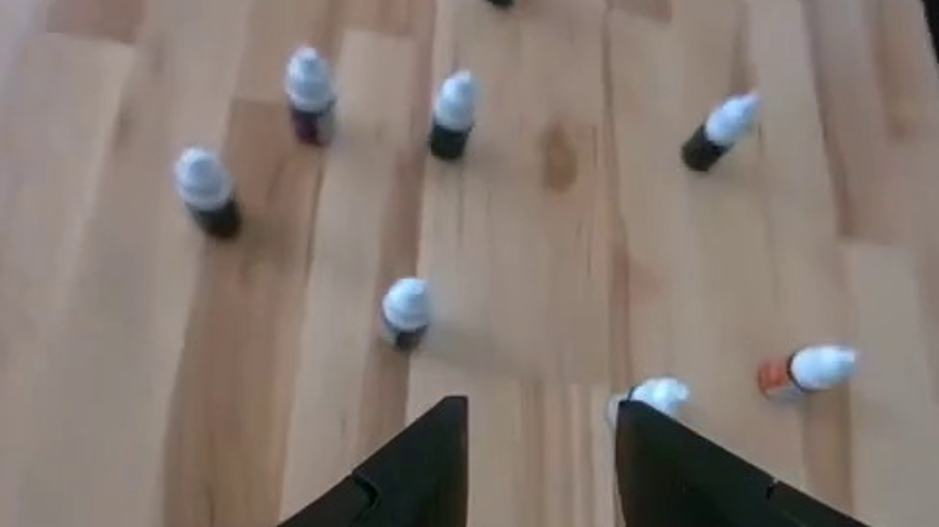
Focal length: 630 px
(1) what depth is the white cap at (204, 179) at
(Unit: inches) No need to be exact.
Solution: 9 inches.
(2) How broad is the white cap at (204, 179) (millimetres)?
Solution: 18 millimetres.
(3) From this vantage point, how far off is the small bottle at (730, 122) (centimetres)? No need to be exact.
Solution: 29 centimetres.
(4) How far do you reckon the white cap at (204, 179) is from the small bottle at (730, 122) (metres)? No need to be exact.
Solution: 0.23 metres.
